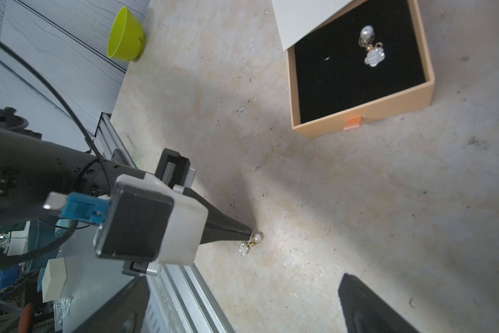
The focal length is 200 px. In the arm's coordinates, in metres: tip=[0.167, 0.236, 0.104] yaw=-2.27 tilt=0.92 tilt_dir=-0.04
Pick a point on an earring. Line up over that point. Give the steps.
Earring: pixel (249, 243)
Going straight down, the gripper lands at: (318, 252)
Offset right in the picture: about -0.074 m
Offset up in the picture: about 0.001 m
Picture right, in the arm's axes = (cos(yaw), sin(yaw)) = (cos(-2.27), sin(-2.27)) = (-0.644, -0.765)
Picture up, in the arm's axes = (-sin(yaw), cos(yaw)) = (0.765, -0.644)
Move = offset right * picture right + offset up * picture up = -0.074 * (-0.644, -0.765) + 0.001 * (0.765, -0.644) = (0.048, 0.056) m
New position = tip + move = (0.167, 0.236) + (0.048, 0.056) = (0.215, 0.292) m
Length of the move = sqrt(0.048^2 + 0.056^2) = 0.074 m
Lined up already (within 0.02 m)? 0.074 >= 0.02, so no
